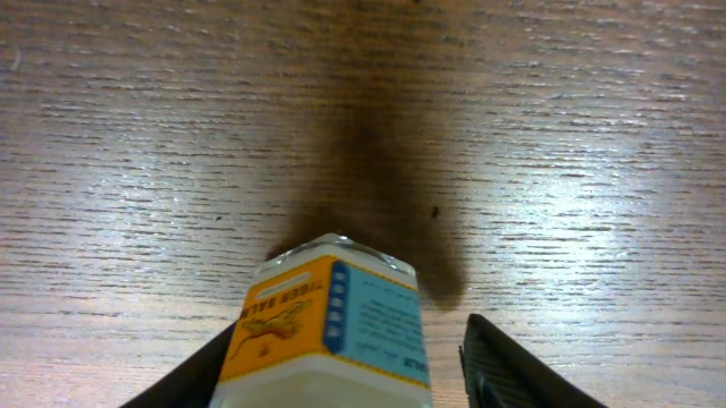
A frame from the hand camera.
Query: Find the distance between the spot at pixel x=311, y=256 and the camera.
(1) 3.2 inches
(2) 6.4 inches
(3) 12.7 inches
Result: 1
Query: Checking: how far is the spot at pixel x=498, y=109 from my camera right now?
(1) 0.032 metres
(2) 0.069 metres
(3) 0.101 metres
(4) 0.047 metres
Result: 2
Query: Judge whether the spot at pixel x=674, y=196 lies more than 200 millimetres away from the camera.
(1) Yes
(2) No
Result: 2
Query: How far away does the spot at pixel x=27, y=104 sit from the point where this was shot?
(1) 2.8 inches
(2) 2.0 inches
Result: 1
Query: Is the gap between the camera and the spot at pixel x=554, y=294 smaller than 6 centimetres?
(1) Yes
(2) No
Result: 2
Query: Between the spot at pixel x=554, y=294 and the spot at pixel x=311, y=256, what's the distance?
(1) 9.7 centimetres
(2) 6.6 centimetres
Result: 2
